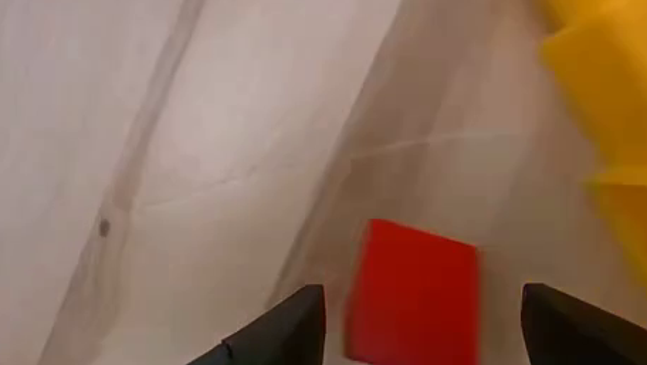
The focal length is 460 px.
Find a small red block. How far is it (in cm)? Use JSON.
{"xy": [415, 304], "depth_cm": 11.0}
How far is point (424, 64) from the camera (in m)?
0.12
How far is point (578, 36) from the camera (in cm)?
10.1
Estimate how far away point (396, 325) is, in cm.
10.7
